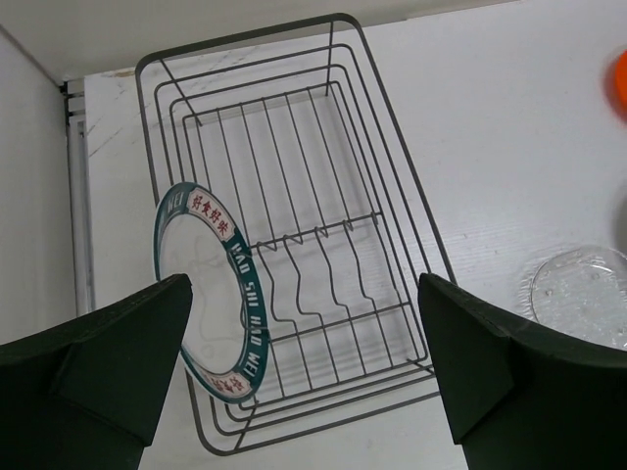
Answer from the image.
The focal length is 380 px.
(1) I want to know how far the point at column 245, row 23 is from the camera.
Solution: About 51.1 cm.
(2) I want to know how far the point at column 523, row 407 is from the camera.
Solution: About 7.4 cm.
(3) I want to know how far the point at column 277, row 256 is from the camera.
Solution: About 46.0 cm.
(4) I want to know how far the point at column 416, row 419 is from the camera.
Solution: About 41.6 cm.
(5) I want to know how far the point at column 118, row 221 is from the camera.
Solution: About 47.1 cm.
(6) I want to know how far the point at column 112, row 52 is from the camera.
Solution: About 51.0 cm.
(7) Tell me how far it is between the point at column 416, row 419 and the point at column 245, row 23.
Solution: About 53.6 cm.
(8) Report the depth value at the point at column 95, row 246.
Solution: About 46.4 cm.
